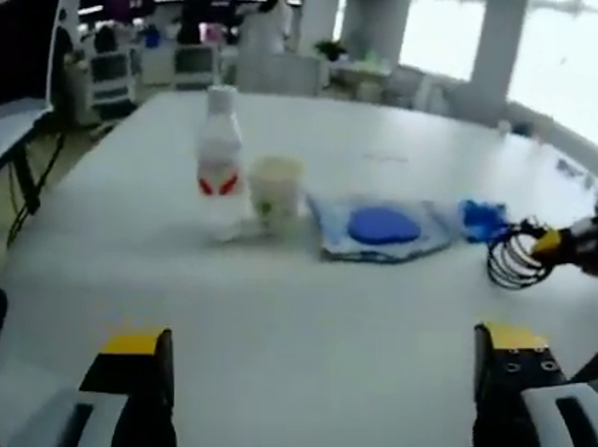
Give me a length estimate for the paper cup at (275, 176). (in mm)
94 mm.
